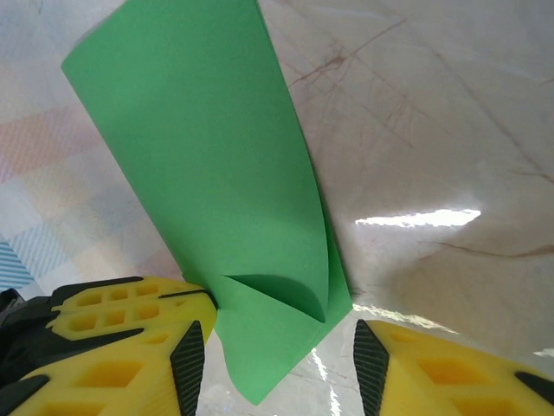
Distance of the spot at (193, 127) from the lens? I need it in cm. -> 10.9 cm.
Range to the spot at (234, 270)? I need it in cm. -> 13.7 cm.
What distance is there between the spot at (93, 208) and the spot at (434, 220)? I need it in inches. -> 7.7 in.
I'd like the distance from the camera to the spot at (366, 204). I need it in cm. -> 8.3 cm.
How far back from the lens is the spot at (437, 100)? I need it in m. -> 0.062 m.
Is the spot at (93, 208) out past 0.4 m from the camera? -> No.
